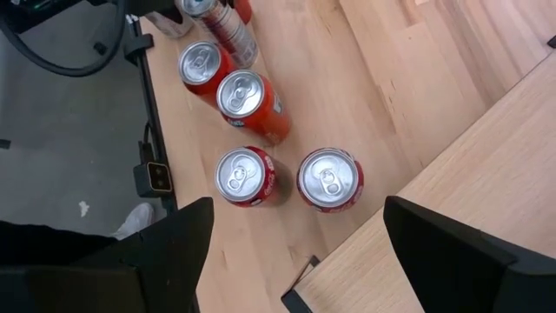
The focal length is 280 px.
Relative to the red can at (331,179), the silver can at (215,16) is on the left in the image.
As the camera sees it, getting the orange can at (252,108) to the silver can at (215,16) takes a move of 4.8 cm to the left, 11.7 cm up and 3.7 cm forward.
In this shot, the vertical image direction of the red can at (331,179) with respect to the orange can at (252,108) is down.
